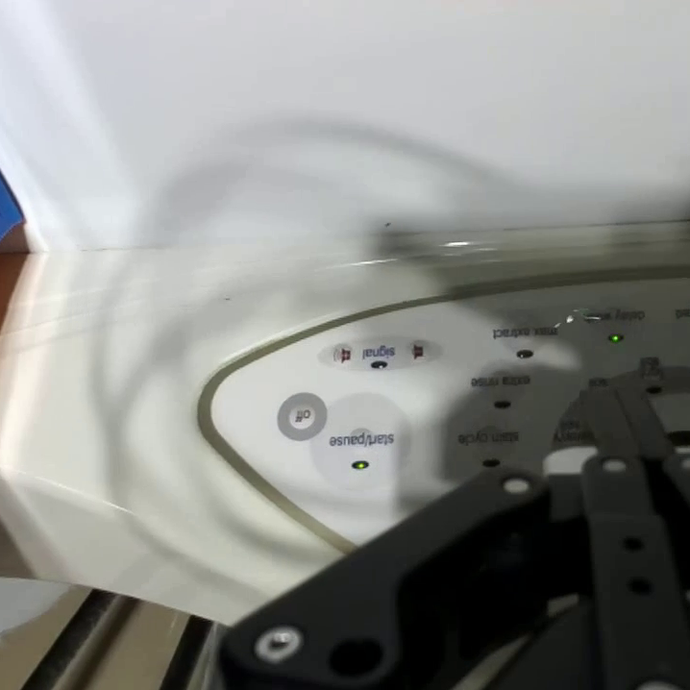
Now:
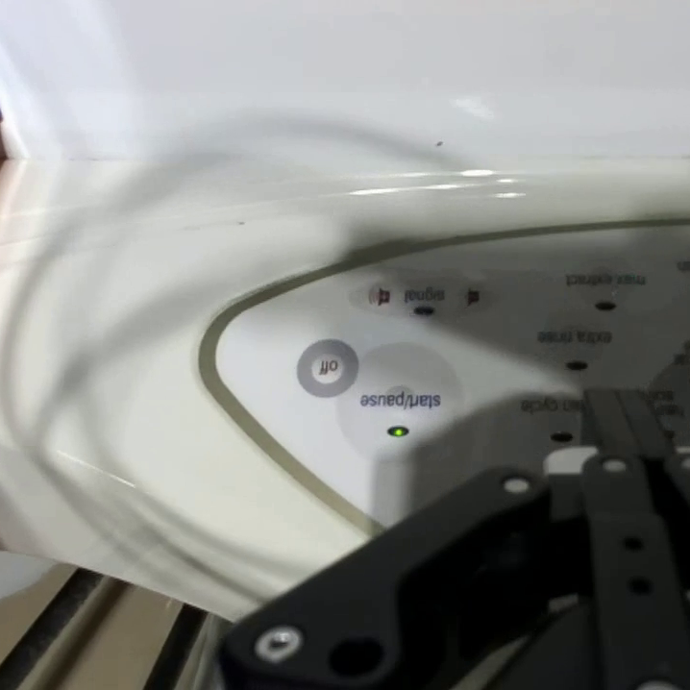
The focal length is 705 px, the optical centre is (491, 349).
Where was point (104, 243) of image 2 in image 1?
[115, 320]
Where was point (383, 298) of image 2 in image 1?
[345, 356]
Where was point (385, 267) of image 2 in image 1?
[347, 330]
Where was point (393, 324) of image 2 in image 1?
[354, 377]
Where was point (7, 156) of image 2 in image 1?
[30, 250]
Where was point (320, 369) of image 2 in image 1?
[296, 417]
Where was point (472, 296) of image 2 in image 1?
[417, 351]
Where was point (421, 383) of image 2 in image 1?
[378, 425]
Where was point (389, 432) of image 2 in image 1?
[353, 466]
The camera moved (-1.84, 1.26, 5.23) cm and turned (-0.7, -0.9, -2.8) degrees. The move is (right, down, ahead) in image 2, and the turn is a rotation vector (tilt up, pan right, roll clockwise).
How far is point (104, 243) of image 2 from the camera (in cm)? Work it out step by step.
Match in image 1: (115, 320)
Lens distortion: small
Without the rotation = (115, 320) rotated by (0.7, 0.9, 2.8) degrees = (131, 294)
Disparity in y = 294 − 243 = 51 px
Pixels from centre = 294 − 349 = -55 px
Depth = (focal length × move down − pixels from centre × move ahead) / disparity = (705 × 1.26 − (-55) × 5.23) / 51 = (888.3 − (-287.65)) / 51 = 1175.95 / 51 = 23.1 cm
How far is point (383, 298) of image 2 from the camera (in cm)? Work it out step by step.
Match in image 1: (345, 356)
Lens distortion: small
Without the rotation = (345, 356) rotated by (0.7, 0.9, 2.8) degrees = (357, 341)
Disparity in y = 341 − 298 = 43 px
Pixels from centre = 341 − 349 = -8 px
Depth = (focal length × move down − pixels from centre × move ahead) / disparity = (705 × 1.26 − (-8) × 5.23) / 43 = (888.3 − (-41.84)) / 43 = 930.14 / 43 = 21.6 cm
